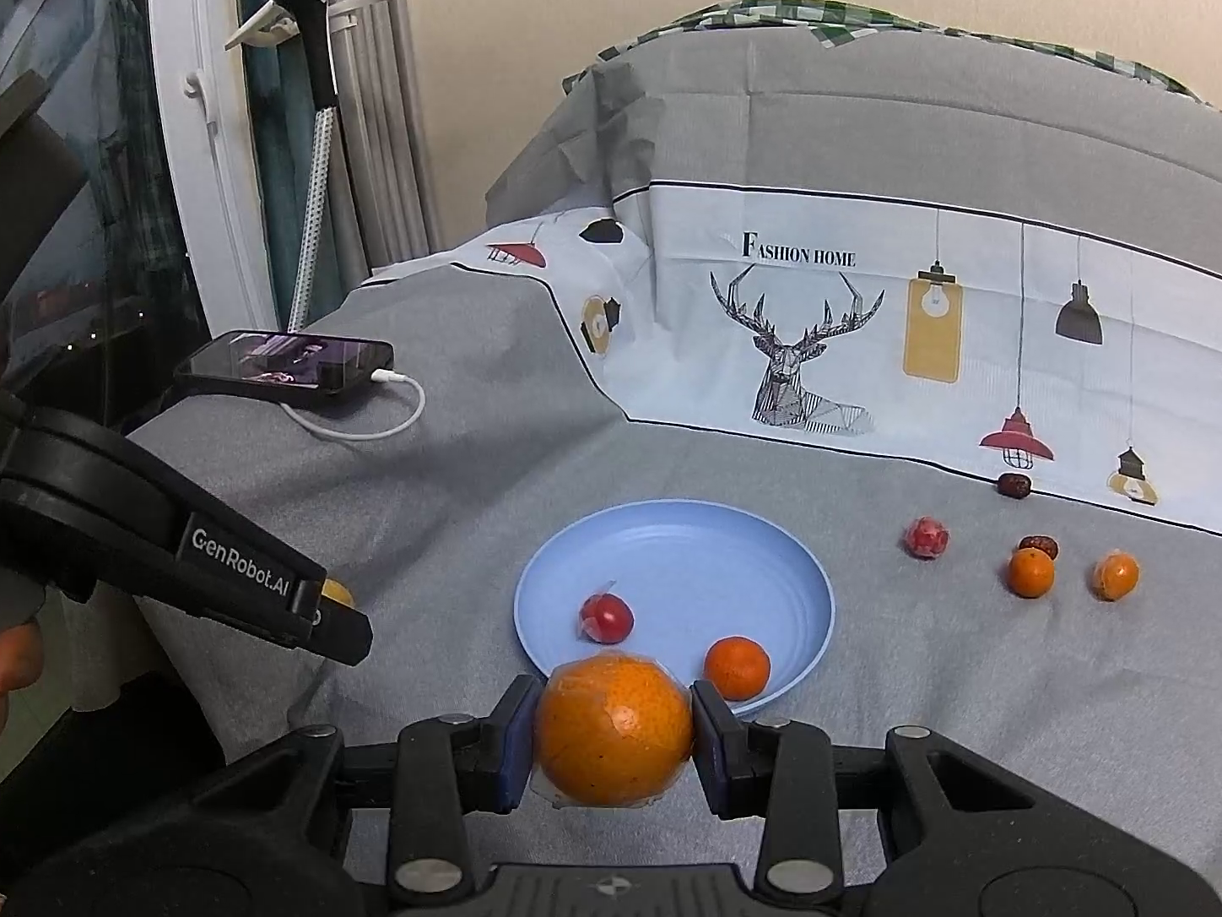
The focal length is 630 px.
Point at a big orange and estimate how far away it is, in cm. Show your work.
Location: (614, 729)
Opposite edges: (613, 653), (613, 806)
Size in the image = 806 - 653 = 153 px
Physical size ~ 3.1 cm
Distance from the camera = focal length * physical size / size in the image = 630 * 3.1 / 153 = 12.8 cm
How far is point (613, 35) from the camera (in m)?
0.731
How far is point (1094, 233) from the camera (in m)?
0.467
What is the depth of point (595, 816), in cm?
29.5
